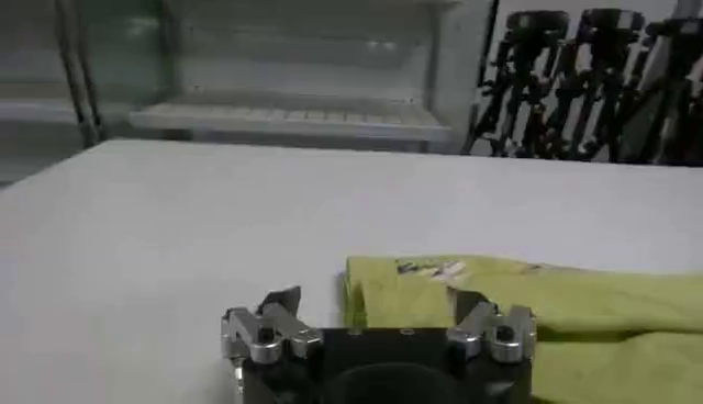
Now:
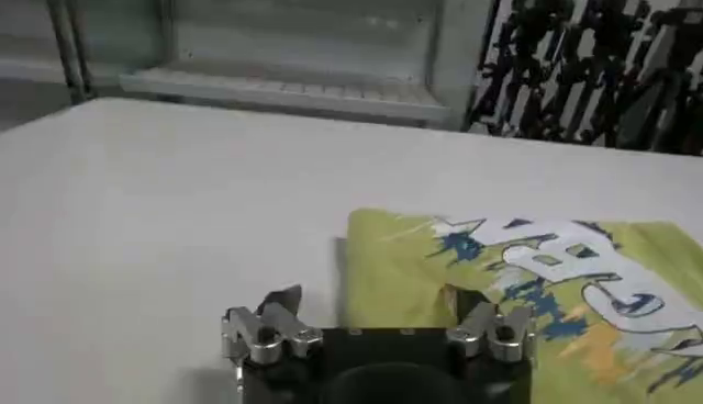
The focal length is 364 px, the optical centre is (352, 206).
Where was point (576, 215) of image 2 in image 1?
[580, 234]
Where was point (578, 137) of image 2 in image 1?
[582, 150]
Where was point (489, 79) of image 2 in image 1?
[489, 97]
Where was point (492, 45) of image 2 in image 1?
[490, 64]
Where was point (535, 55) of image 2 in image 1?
[533, 71]
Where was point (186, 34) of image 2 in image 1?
[191, 68]
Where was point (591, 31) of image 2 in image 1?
[587, 45]
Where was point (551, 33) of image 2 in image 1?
[548, 49]
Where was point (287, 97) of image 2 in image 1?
[290, 125]
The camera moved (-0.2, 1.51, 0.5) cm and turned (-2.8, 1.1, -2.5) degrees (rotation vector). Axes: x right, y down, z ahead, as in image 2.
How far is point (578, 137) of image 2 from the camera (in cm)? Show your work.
Same point in image 1: (582, 150)
Lens distortion: small
Without the rotation = (582, 150) rotated by (2.8, -1.1, 2.5) degrees = (577, 142)
Shift in y = 142 - 137 = 5 px, too small to triangulate
Estimated depth ~ 128.2 cm
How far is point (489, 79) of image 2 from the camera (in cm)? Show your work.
Same point in image 1: (489, 97)
Lens distortion: small
Without the rotation = (489, 97) rotated by (2.8, -1.1, 2.5) degrees = (488, 84)
Shift in y = 84 - 79 = 5 px, too small to triangulate
Estimated depth ~ 124.1 cm
